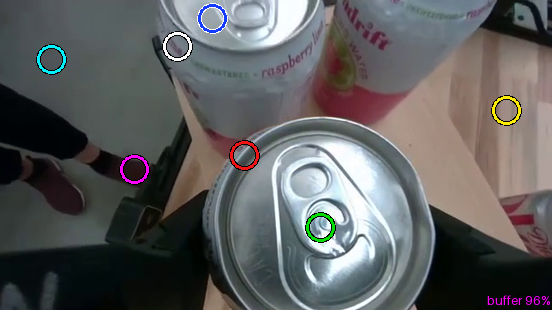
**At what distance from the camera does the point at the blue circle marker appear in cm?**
8.8 centimeters

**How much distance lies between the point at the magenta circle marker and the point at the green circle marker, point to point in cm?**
117.8 centimeters

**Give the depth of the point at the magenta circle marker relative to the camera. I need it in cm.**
110.8 centimeters

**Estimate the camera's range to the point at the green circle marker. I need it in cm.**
7.3 centimeters

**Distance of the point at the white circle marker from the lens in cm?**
9.2 centimeters

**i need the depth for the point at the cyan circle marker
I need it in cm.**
128.7 centimeters

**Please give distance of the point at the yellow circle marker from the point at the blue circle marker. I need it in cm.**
47.1 centimeters

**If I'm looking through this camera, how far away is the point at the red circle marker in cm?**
8.1 centimeters

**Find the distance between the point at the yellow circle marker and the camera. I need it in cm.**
40.0 centimeters

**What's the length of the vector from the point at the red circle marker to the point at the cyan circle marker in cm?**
162.9 centimeters

